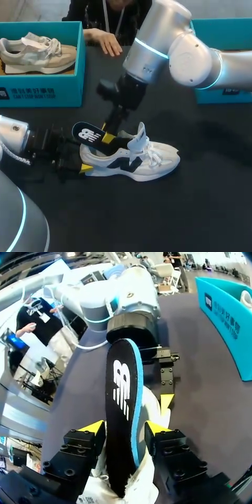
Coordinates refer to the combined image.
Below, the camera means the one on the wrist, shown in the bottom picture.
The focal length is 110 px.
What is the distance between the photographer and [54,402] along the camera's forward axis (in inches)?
15.19

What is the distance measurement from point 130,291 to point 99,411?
0.964 feet

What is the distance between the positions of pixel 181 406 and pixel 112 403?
0.471ft

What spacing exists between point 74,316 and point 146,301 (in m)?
2.903

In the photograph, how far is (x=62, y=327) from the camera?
1.082 meters

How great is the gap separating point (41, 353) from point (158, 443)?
3197 mm

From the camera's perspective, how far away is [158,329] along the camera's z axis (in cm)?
33.7

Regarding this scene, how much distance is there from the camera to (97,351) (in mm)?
419

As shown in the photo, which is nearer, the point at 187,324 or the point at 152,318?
the point at 152,318

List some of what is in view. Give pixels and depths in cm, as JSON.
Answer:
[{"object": "insole", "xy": [121, 404], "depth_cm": 11.3}]

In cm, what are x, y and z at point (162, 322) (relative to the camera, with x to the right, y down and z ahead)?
(13.4, -20.6, 35.4)

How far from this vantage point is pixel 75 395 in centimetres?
34.3

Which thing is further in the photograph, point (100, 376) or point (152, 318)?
point (100, 376)

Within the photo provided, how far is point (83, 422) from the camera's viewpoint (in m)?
0.272

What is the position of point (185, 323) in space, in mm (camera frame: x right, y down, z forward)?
(200, -186, 303)

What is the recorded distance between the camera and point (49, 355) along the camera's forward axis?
8.052 feet

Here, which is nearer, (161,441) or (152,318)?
(161,441)

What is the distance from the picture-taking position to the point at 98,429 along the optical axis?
9.6cm
